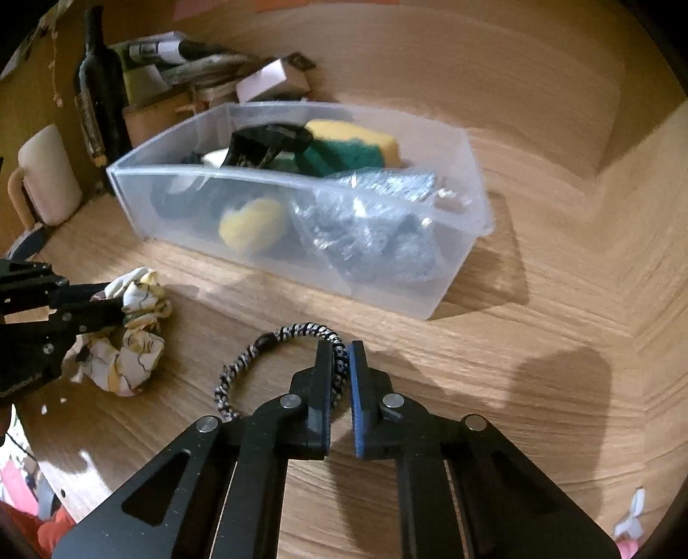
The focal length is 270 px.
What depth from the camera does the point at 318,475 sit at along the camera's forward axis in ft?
0.32

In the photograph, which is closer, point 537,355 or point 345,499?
point 345,499

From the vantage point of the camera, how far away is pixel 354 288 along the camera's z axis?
0.487 ft

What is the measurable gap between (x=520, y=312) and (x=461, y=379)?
0.07 meters

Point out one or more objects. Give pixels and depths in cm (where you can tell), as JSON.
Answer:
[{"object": "wooden wall", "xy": [430, 56]}, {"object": "dark bottle", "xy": [97, 82]}, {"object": "yellow ball", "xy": [252, 224], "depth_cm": 13.3}]

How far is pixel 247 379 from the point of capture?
125mm

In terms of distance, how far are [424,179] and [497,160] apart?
264 mm

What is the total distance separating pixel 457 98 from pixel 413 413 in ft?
1.12

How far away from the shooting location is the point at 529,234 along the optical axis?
0.688ft

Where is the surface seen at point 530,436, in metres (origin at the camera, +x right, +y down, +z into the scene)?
(0.109, 0.087, 0.101)

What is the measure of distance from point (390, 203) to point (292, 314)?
3.48 inches

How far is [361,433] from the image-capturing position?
0.214 ft

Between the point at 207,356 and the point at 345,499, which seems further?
the point at 207,356

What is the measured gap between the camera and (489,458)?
4.9cm

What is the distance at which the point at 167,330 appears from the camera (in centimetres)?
14.0

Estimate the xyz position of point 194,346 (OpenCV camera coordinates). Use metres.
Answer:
(-0.084, 0.038, 0.135)

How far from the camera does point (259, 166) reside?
0.443ft

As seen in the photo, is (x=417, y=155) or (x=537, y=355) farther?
(x=417, y=155)
